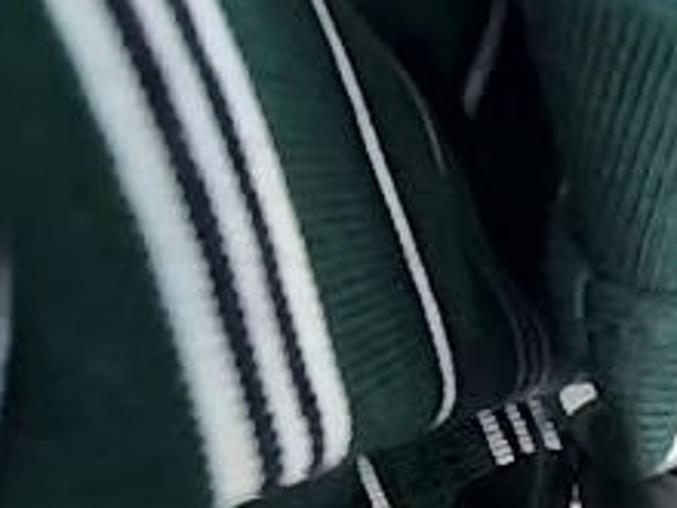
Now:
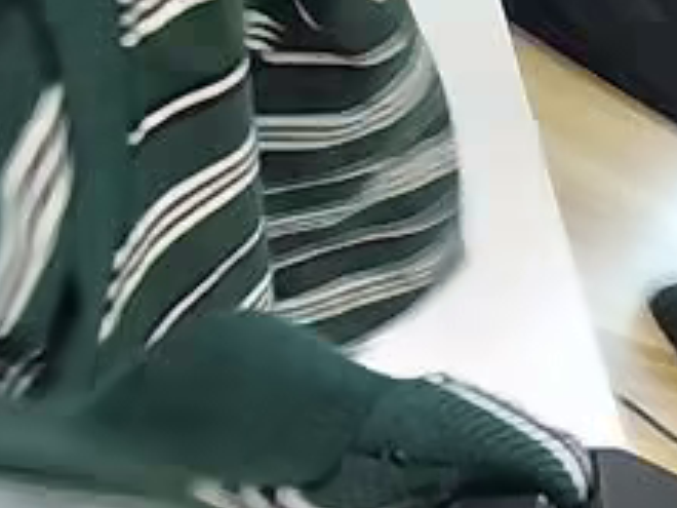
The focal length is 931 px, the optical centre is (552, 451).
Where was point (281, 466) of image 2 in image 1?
moved
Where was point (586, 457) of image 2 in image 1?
moved
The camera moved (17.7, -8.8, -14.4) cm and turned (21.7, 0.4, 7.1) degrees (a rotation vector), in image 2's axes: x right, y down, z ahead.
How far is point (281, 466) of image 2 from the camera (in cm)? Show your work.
Match in image 1: it moved, so can't triangulate
Depth by eye ~ 9.2 cm
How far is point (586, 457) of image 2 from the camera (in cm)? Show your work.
Match in image 1: it moved, so can't triangulate
Depth by eye ~ 8.8 cm
